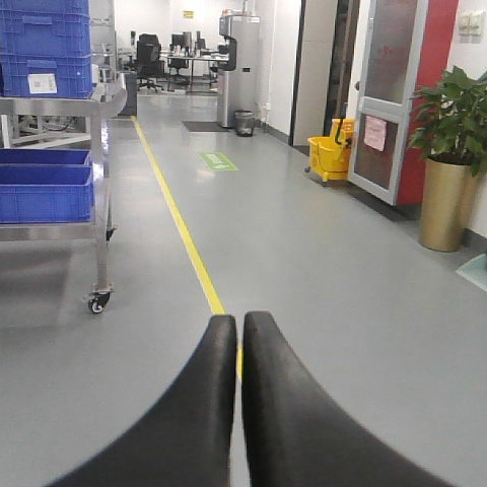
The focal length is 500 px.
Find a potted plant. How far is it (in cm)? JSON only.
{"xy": [466, 114], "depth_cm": 269.3}
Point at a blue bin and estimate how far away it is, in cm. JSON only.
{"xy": [16, 193], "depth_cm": 191.3}
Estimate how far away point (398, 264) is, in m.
2.74
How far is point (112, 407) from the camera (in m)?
1.56
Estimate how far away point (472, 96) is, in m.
2.70
